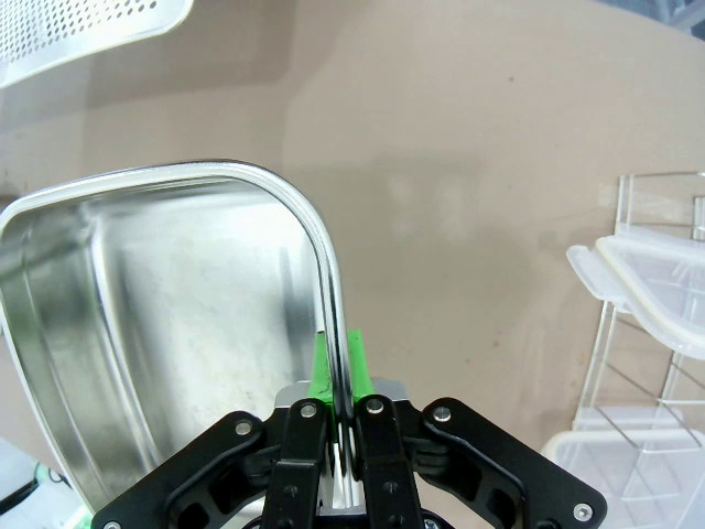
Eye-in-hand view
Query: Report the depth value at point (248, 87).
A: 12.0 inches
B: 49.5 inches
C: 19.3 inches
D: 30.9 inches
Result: A
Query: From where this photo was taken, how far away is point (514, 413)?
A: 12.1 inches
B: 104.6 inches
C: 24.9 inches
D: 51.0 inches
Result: A
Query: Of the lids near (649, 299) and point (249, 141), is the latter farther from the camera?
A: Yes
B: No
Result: A
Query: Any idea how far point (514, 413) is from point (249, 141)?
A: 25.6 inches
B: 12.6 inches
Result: B
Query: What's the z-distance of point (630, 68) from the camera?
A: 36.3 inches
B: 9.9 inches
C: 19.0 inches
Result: B
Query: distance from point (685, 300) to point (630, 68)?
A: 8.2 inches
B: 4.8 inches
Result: A
